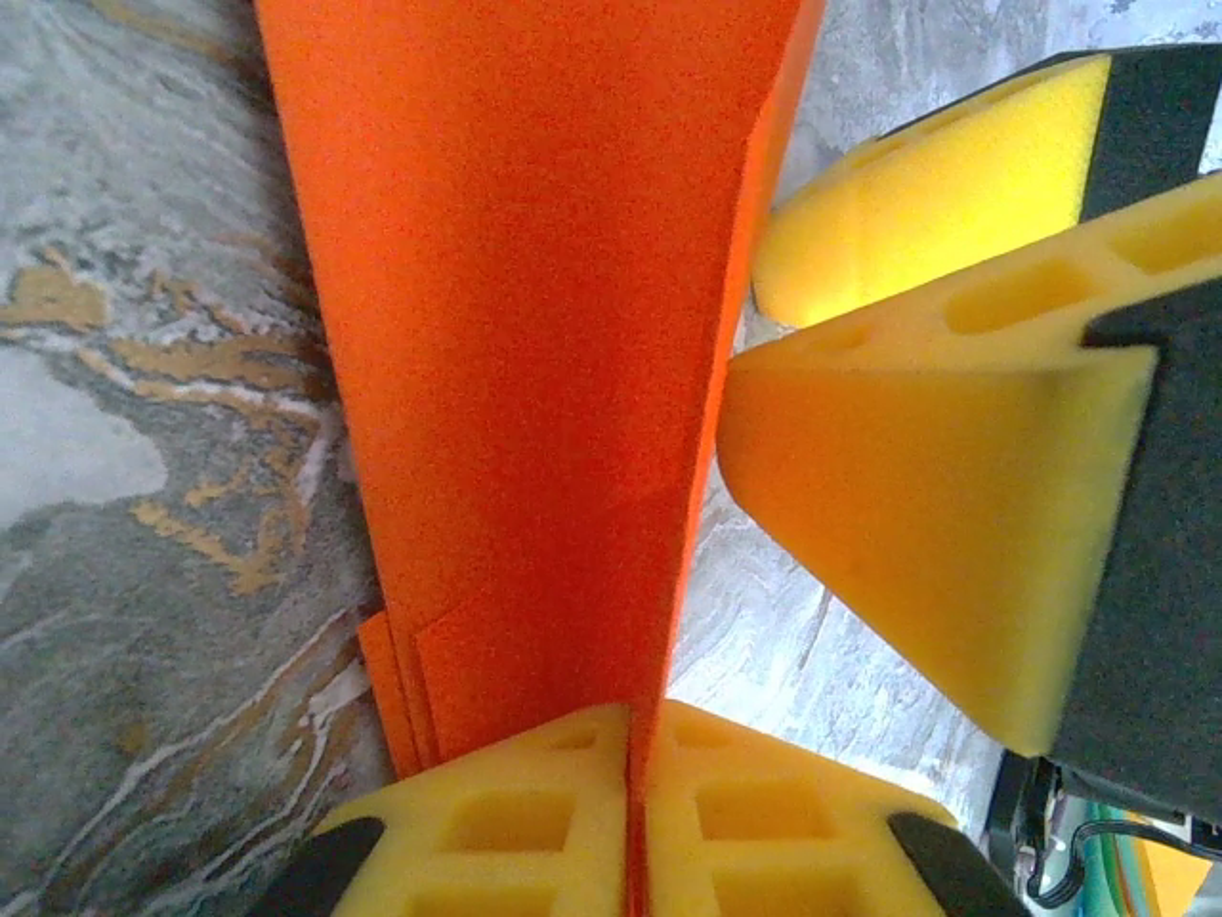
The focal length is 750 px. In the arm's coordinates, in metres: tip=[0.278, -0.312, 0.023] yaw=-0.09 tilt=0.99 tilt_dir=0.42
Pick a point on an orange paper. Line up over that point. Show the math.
Orange paper: at (516, 287)
Where the gripper would land: (571, 723)
Offset right in the picture ~ -0.023 m
Offset up in the picture ~ 0.052 m
Picture right, in the arm's axes = (cos(yaw), sin(yaw)) = (cos(-0.09), sin(-0.09)) = (0.996, -0.090)
Picture up, in the arm's axes = (-sin(yaw), cos(yaw)) = (0.090, 0.996)
Move = offset right * picture right + offset up * picture up = -0.023 * (0.996, -0.090) + 0.052 * (0.090, 0.996) = (-0.018, 0.054) m
New position = tip + move = (0.278, -0.312) + (-0.018, 0.054) = (0.260, -0.258) m
Distance to move = sqrt((-0.018)**2 + 0.054**2) = 0.057 m
Lined up to begin with (within 0.02 m)? 0.057 >= 0.02, so no
